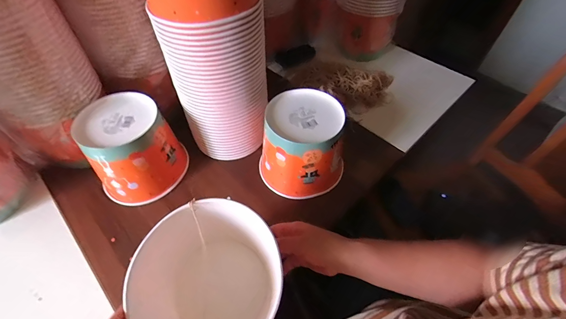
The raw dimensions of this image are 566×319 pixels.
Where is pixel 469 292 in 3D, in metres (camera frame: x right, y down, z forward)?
(0.238, 0.169, 0.363)

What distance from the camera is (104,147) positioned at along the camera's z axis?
427 millimetres

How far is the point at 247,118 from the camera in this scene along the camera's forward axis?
1.688 feet

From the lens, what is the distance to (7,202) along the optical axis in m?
0.485

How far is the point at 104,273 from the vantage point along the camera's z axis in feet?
1.447

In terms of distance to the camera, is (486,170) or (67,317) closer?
(67,317)

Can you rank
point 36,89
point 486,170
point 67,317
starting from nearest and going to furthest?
point 36,89 → point 67,317 → point 486,170

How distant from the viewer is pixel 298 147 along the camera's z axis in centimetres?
43.5

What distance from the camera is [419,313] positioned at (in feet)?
1.414

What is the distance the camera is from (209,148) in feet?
1.849

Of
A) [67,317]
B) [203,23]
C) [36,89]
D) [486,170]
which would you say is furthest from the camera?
[486,170]

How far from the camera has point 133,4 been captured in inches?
17.70

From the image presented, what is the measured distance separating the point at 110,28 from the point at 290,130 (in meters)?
0.338

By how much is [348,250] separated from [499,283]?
0.554 feet

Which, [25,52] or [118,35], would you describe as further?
[118,35]

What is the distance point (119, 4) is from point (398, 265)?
1.837ft

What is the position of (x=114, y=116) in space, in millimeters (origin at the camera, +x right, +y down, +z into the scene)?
(-284, -72, 478)

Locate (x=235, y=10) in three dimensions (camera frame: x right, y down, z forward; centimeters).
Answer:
(-6.2, -19.4, 37.1)

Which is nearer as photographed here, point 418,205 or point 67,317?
point 67,317

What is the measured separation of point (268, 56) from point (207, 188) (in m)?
0.418

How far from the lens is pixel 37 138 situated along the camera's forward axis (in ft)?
1.548

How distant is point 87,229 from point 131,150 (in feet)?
0.560

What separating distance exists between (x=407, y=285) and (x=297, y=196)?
0.223 meters
